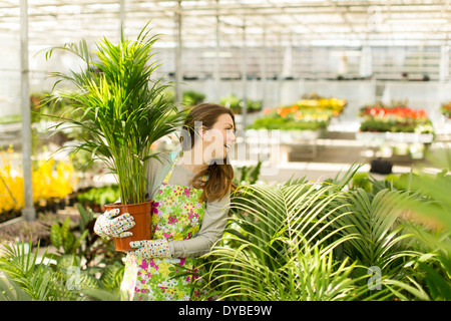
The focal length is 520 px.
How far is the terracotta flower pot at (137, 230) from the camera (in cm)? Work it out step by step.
Edges: (127, 204), (127, 251)
Real size ≈ 16.3 cm
Size in pixels = 251 - 204 = 47 px
Depth = focal length × real size / size in pixels = 520 × 16.3 / 47 = 180.3 cm
